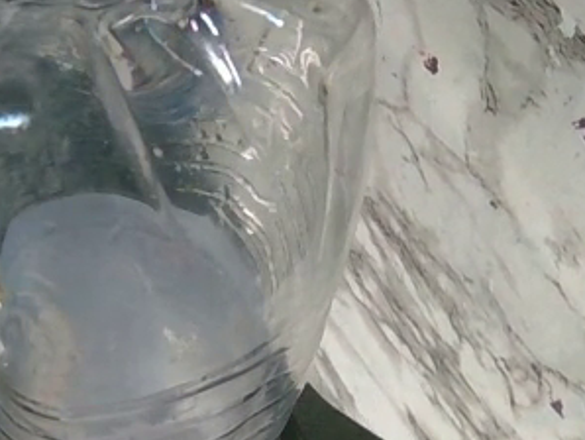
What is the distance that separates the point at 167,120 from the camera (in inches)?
3.26

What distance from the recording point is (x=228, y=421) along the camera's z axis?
0.092 meters

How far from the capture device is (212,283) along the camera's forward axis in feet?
0.273

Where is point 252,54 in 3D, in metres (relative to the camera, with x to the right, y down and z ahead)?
(-0.005, -0.018, 0.085)

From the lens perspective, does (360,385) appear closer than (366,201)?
No

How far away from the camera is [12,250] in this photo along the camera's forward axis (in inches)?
3.09

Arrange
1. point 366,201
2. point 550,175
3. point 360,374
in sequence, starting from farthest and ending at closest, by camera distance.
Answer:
1. point 360,374
2. point 366,201
3. point 550,175

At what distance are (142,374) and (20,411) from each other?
0.053 feet

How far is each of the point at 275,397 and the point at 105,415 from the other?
24 millimetres

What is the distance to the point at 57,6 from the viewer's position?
0.083m

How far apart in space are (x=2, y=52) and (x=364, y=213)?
36.2 cm

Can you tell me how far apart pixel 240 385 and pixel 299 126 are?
0.031 meters

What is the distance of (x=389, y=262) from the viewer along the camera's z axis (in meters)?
0.432

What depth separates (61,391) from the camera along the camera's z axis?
0.082 meters

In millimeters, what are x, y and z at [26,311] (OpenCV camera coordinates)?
(-29, 10, 80)

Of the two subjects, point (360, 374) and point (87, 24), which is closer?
point (87, 24)

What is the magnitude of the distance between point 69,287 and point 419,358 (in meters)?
0.390

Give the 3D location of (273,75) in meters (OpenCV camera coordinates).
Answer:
(-0.002, -0.016, 0.086)

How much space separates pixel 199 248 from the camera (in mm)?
82

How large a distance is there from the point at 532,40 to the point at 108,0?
0.205 m

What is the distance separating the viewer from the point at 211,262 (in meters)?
0.083

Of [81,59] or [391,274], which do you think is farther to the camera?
[391,274]

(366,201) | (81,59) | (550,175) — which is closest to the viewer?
(81,59)
